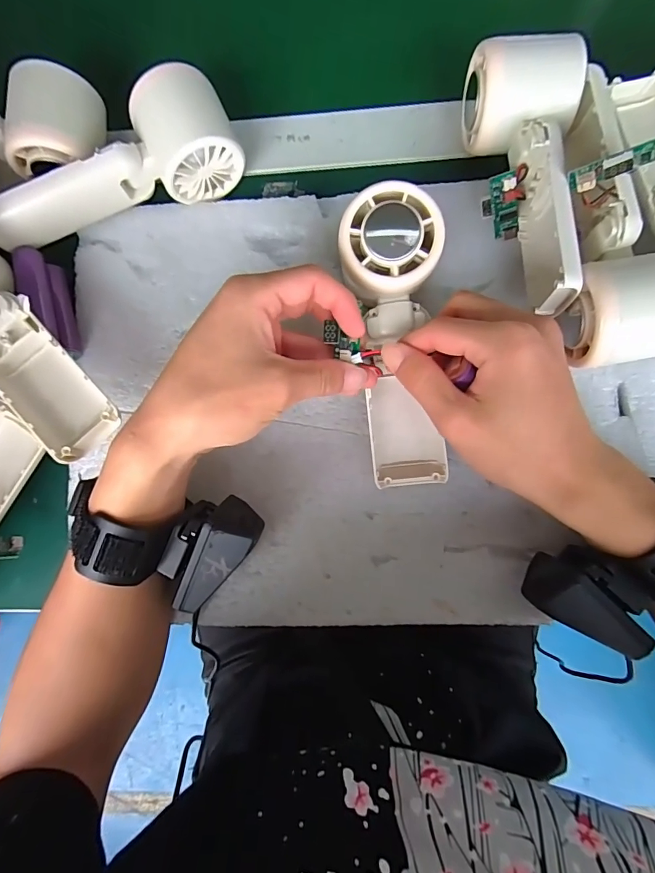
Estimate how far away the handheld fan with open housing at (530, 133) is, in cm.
25.3
